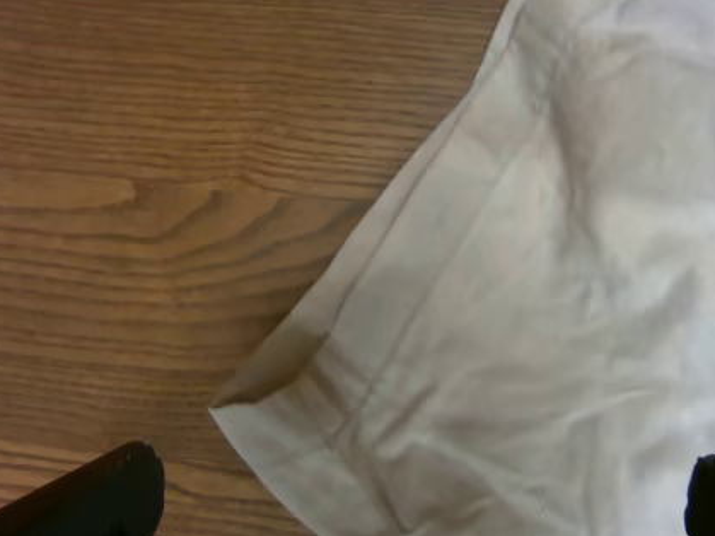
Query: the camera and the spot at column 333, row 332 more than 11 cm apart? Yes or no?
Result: yes
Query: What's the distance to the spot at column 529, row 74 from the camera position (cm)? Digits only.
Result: 22.8
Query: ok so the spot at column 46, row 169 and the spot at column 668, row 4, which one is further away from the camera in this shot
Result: spot at column 46, row 169
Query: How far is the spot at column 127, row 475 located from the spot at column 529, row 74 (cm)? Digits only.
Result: 21.0
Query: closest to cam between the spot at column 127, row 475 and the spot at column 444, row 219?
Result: spot at column 127, row 475
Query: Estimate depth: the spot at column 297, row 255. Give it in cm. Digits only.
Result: 24.7
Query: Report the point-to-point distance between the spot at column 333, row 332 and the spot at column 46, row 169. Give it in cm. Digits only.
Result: 15.1
